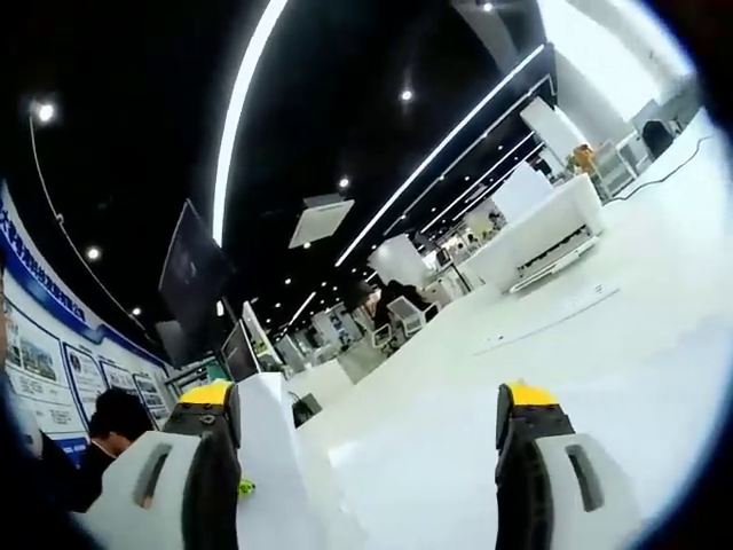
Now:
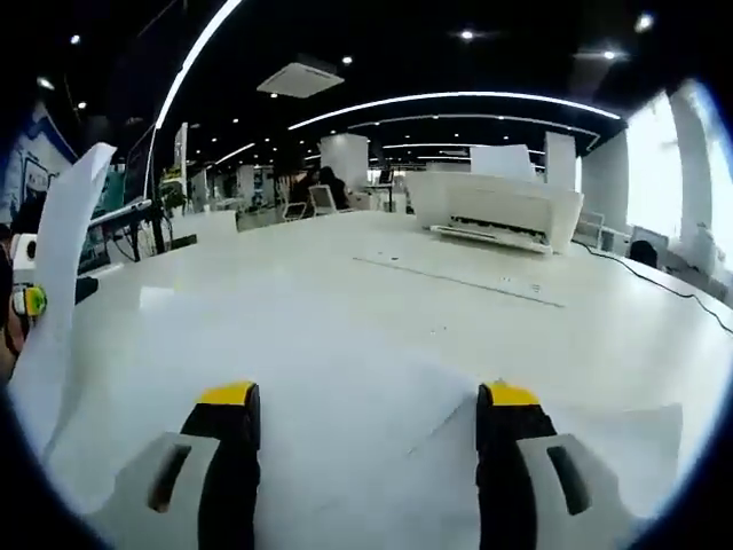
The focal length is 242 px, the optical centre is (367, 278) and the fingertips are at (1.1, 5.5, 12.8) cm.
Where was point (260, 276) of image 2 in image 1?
[414, 405]
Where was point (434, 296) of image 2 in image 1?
[539, 349]
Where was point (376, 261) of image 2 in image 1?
[490, 348]
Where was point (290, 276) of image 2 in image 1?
[436, 394]
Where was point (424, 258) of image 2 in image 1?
[520, 321]
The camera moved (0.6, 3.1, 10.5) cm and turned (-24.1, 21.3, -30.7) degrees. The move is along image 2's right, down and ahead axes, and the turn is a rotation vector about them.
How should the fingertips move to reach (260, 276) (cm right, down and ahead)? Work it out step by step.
In image 1: (414, 405)
Lens distortion: too large to triangulate
Depth by eye ≈ 29.1 cm
Right of the camera ≈ -13.8 cm
Down from the camera ≈ -0.2 cm
Offset = (right, down, depth) − fingertips = (-13.8, -0.2, 29.1) − (1.1, 5.5, 12.8) = (-14.9, -5.7, 16.3) cm
Between the fingers? no
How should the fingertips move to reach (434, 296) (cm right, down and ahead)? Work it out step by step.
In image 1: (539, 349)
Lens distortion: too large to triangulate
Depth by eye ≈ 23.6 cm
Right of the camera ≈ 6.8 cm
Down from the camera ≈ 1.8 cm
Offset = (right, down, depth) − fingertips = (6.8, 1.8, 23.6) − (1.1, 5.5, 12.8) = (5.7, -3.7, 10.8) cm
Between the fingers? no
